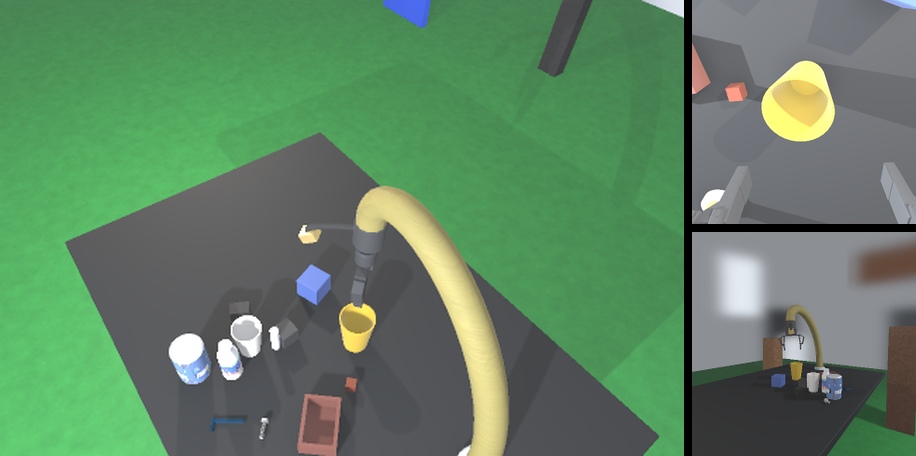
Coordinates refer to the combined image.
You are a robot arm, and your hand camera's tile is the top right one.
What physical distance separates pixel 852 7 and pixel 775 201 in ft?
1.44

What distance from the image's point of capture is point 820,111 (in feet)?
0.95

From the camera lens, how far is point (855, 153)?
0.40 metres

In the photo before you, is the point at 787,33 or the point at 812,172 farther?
the point at 812,172

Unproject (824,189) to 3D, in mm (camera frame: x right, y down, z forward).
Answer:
(47, 173, 459)

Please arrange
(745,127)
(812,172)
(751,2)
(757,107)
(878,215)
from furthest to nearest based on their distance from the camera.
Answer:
(878,215), (812,172), (745,127), (757,107), (751,2)

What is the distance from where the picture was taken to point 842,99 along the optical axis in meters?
0.35

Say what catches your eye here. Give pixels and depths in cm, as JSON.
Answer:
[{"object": "cup", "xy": [799, 103], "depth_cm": 32.3}, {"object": "cube", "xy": [736, 92], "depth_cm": 33.6}]

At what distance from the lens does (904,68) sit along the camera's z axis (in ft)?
1.02

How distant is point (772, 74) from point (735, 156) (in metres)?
0.20

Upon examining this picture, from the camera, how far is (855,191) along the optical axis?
0.45 meters

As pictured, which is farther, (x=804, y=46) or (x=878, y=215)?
(x=878, y=215)

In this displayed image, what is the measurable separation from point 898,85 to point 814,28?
159 mm

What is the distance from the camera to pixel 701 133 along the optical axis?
415 millimetres

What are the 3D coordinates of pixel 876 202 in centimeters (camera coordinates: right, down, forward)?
(16.8, 20.9, 46.4)

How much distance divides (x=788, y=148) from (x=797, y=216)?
21.8 centimetres

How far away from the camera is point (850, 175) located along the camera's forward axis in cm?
43.1

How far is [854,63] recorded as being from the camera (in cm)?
31.5
